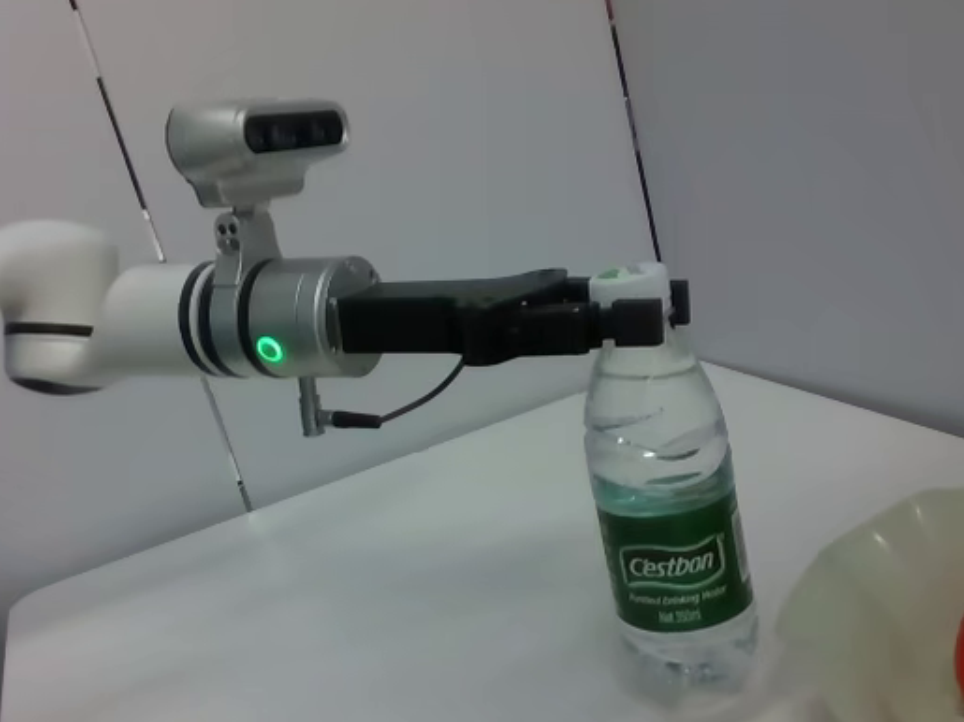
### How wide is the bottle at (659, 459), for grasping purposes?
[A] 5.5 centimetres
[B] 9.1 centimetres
A

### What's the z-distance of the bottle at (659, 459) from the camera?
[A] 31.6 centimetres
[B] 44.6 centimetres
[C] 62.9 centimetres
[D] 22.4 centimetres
B

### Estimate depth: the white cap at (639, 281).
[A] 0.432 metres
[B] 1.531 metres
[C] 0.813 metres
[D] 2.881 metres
A

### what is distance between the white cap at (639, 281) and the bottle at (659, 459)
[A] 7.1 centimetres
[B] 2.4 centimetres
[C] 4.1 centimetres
A

